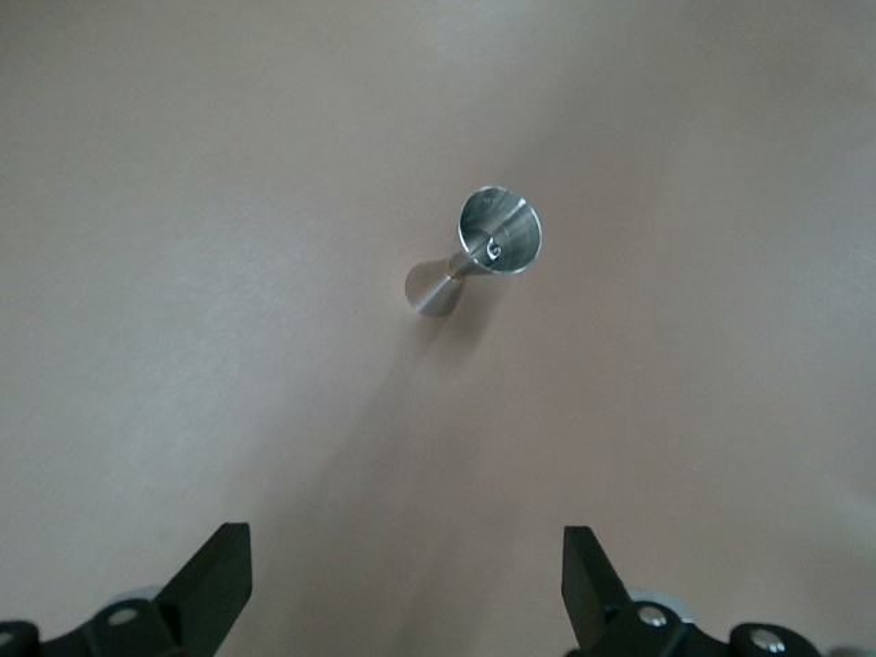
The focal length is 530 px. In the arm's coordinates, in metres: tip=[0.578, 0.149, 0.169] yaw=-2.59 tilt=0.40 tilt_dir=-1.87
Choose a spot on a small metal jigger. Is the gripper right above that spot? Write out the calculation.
Small metal jigger: pixel (500, 229)
Spot straight below the gripper: (341, 481)
Offset right in the image ~ 0.074 m
Offset up in the image ~ 0.139 m
Image right, in the arm's axes = (cos(yaw), sin(yaw)) = (cos(-2.59), sin(-2.59)) = (-0.852, -0.524)
Image up, in the arm's axes = (-sin(yaw), cos(yaw)) = (0.524, -0.852)
Move = offset right * image right + offset up * image up = 0.074 * (-0.852, -0.524) + 0.139 * (0.524, -0.852) = (0.010, -0.157) m
Goal = tip + move = (0.578, 0.149) + (0.010, -0.157) = (0.588, -0.008) m
Distance to move = sqrt(0.010**2 + (-0.157)**2) = 0.157 m
Lined up (within 0.02 m)? 0.157 >= 0.02, so no
